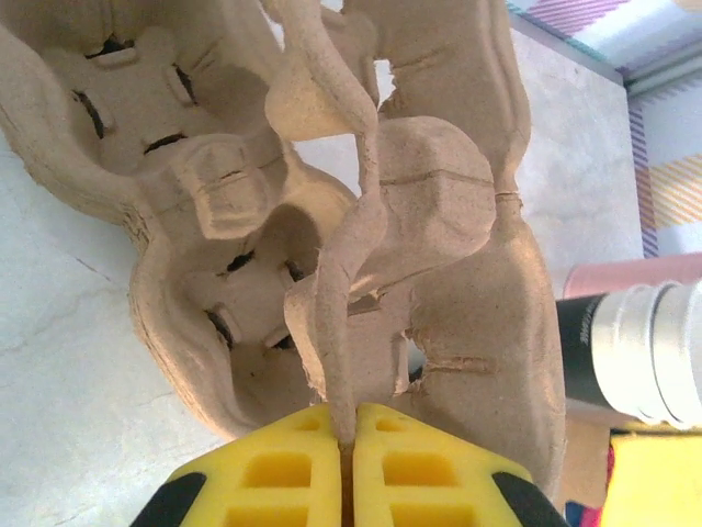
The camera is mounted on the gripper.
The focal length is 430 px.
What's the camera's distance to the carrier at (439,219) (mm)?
approximately 104 mm

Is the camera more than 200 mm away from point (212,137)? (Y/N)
N

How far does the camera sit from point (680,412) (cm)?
approximately 24.1 cm

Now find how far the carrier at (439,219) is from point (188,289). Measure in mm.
approximately 117 mm

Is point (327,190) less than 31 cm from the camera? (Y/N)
Y

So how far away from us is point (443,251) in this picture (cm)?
approximately 10.9 cm

